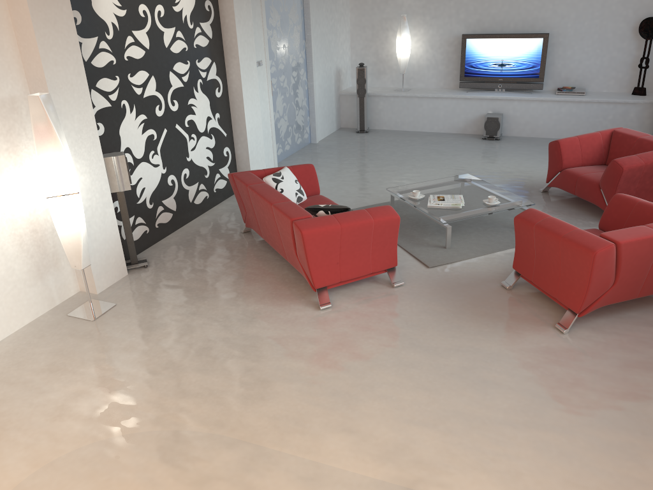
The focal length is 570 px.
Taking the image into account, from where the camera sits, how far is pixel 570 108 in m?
8.88

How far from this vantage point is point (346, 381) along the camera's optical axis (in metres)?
3.75

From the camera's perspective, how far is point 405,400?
11.7 feet

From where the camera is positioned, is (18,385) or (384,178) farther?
(384,178)

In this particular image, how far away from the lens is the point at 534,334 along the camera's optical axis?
13.7 ft

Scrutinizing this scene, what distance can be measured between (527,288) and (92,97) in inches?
161

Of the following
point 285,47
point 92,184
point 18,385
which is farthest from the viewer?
point 285,47

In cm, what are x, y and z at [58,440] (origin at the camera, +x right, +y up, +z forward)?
(-159, -116, 336)

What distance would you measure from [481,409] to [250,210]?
2.97 metres

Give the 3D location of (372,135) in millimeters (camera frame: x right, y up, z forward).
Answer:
(803, 1900, 9825)

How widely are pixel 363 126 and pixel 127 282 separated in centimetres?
592

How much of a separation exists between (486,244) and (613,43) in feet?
17.6

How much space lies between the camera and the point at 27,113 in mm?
4348

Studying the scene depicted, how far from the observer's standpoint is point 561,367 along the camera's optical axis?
3.79 metres

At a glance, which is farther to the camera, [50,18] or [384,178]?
[384,178]

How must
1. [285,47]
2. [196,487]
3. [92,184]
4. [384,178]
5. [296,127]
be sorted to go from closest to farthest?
[196,487]
[92,184]
[384,178]
[285,47]
[296,127]

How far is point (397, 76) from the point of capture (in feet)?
33.8

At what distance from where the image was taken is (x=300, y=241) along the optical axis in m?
4.44

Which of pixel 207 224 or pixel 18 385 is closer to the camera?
pixel 18 385

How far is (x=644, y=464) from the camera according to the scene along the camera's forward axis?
3.01 meters

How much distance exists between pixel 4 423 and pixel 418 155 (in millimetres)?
6546

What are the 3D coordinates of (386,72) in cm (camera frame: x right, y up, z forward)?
(109, 316, 1036)

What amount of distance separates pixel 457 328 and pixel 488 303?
48cm
